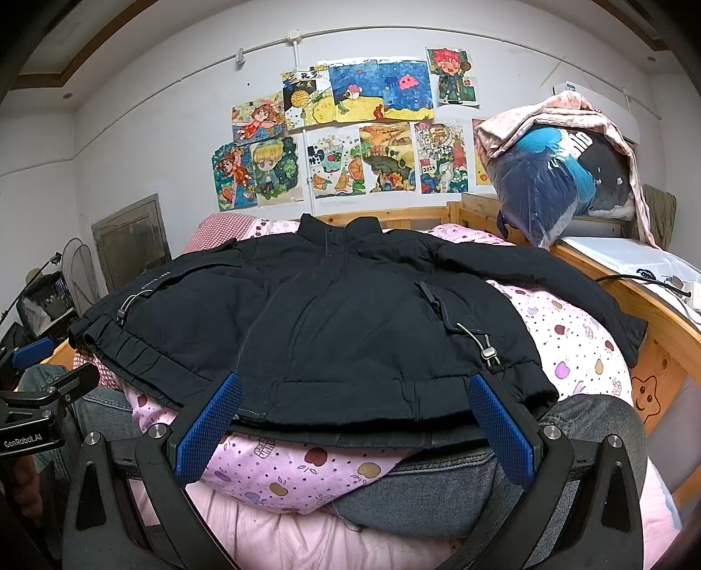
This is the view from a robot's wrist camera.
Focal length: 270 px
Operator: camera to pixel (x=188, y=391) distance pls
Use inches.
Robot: around 8.0 inches
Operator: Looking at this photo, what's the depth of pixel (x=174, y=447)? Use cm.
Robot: around 5.7 centimeters
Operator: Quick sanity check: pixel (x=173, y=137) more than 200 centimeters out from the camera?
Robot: no
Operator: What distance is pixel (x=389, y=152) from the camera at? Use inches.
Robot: around 47.1 inches
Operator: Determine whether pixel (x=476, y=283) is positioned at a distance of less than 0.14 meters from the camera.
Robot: no
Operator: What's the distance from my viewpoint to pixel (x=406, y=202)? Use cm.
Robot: around 129.7 centimeters
